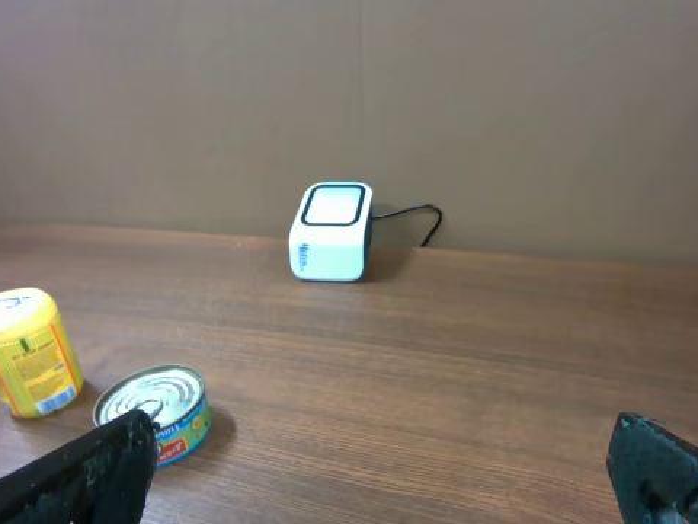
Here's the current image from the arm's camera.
(1) With left and right reversed by mistake, which of the yellow can at pixel (13,326) or the tin can at pixel (162,392) would be picked as 'the one on the right'?
Solution: the yellow can
(2) From the camera's viewpoint, should the tin can at pixel (162,392) be moved left or right to close the sideways gap to the yellow can at pixel (13,326)?
Solution: left
